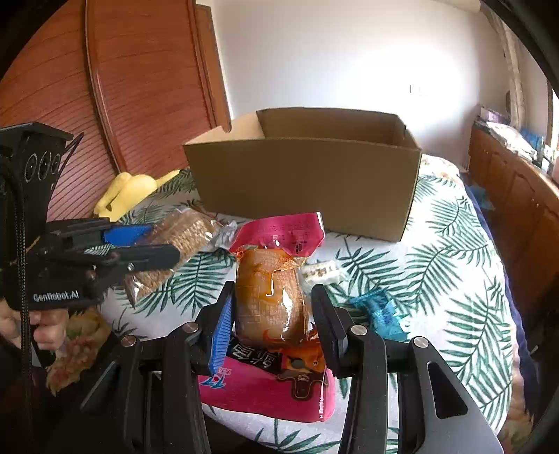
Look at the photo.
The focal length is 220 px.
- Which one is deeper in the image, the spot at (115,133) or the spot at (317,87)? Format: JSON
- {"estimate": "spot at (317,87)"}
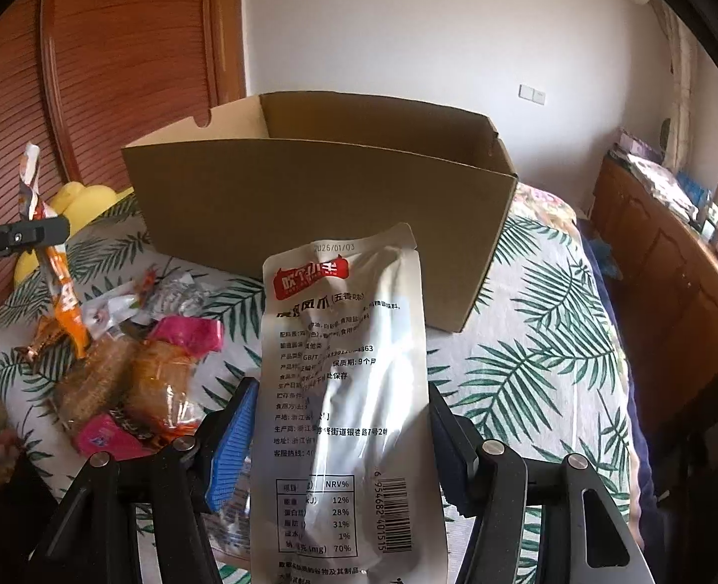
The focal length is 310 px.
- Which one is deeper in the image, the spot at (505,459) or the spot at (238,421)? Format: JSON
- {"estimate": "spot at (238,421)"}
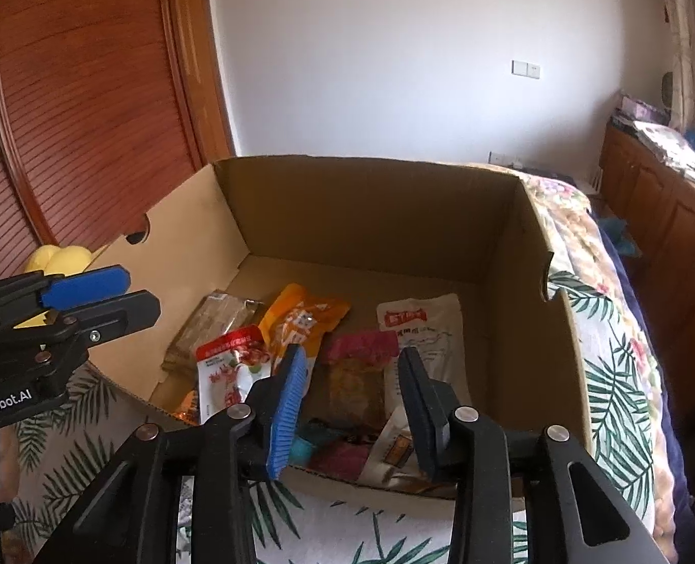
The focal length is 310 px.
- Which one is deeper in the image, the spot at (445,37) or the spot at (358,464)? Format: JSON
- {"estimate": "spot at (445,37)"}
